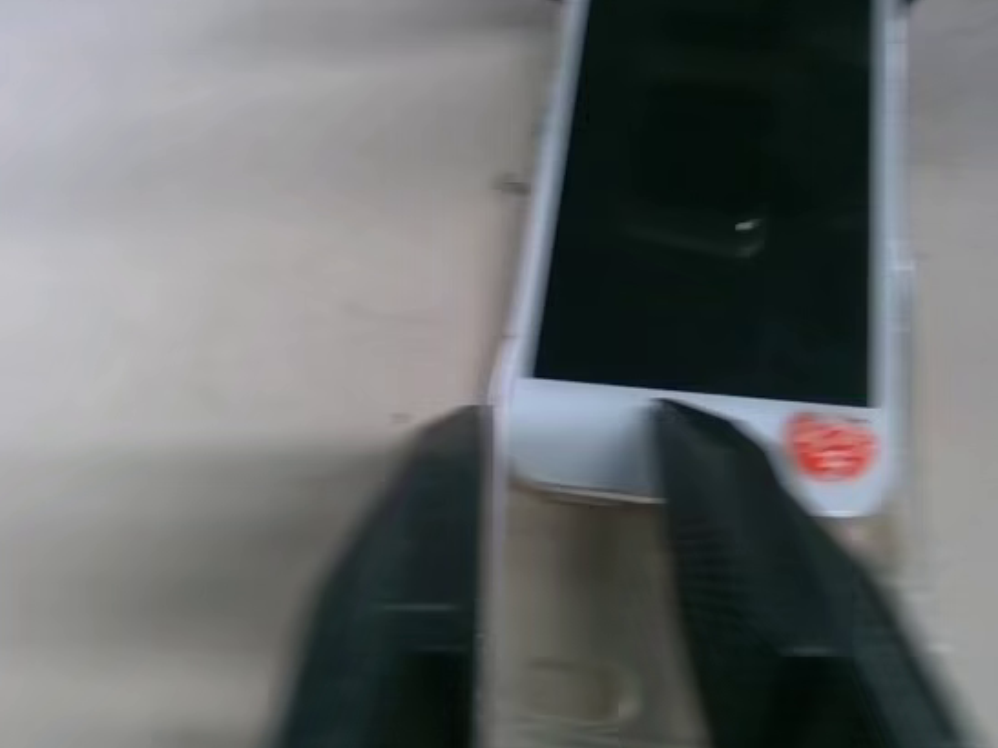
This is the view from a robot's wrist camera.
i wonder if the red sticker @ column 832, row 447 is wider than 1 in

No.

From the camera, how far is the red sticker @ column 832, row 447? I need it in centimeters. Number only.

9.7

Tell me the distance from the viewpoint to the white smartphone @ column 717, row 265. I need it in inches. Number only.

4.1

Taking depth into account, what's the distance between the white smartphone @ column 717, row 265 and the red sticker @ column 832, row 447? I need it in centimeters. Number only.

3.0

